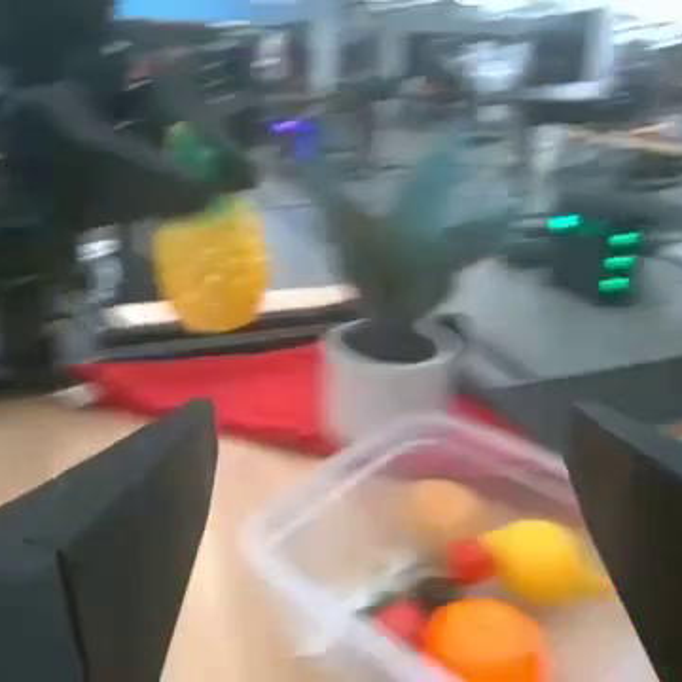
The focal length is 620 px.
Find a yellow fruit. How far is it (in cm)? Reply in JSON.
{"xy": [209, 249], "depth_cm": 23.7}
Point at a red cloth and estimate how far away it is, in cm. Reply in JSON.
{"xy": [260, 387], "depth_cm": 54.5}
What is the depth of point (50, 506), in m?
0.068
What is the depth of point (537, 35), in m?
3.772
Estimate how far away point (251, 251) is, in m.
0.242
